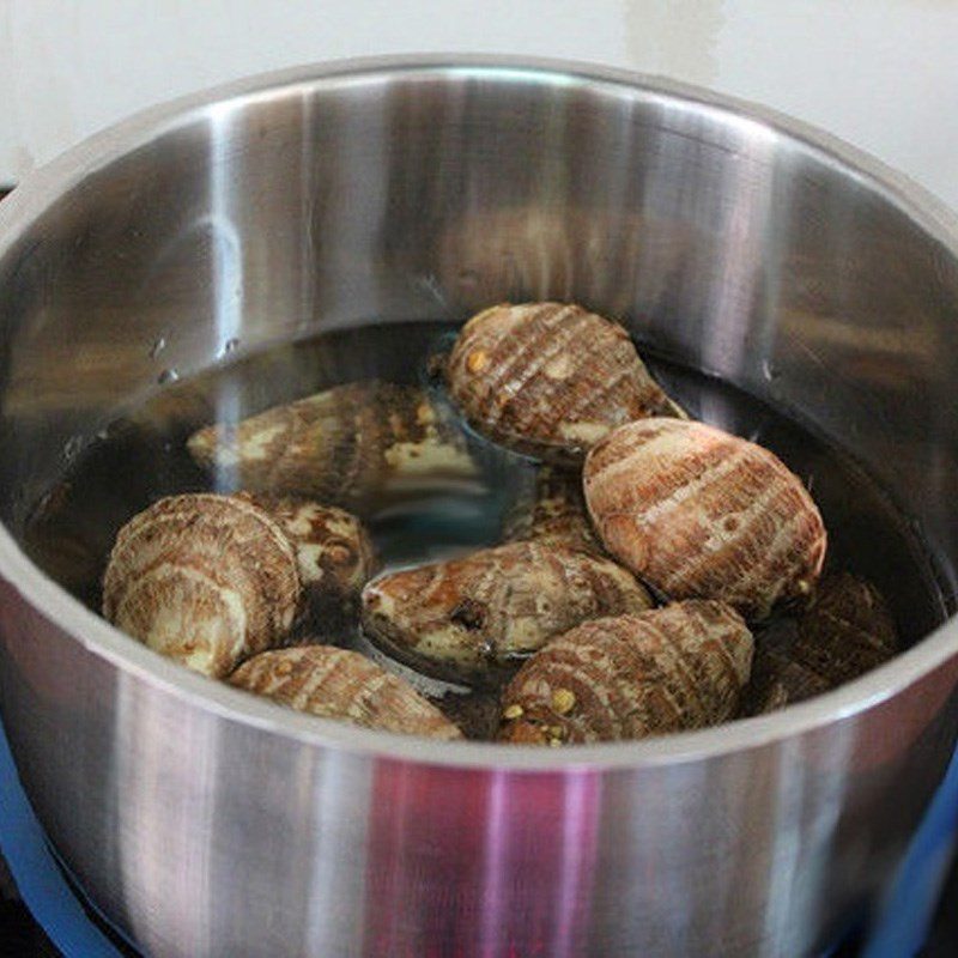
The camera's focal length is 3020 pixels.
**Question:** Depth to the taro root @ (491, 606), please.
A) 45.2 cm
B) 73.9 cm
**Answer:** B

